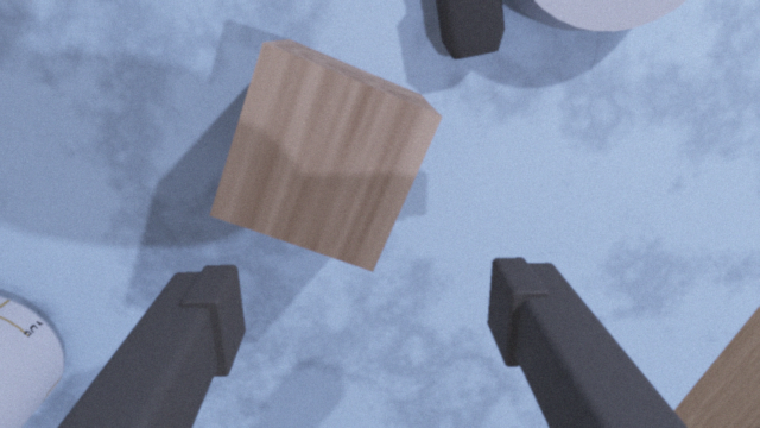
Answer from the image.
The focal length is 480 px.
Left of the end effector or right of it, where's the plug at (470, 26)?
right
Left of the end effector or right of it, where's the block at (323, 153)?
left
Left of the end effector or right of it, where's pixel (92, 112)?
left
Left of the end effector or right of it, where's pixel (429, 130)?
right
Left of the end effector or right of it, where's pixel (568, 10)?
right
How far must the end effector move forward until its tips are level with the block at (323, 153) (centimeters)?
1.4 cm
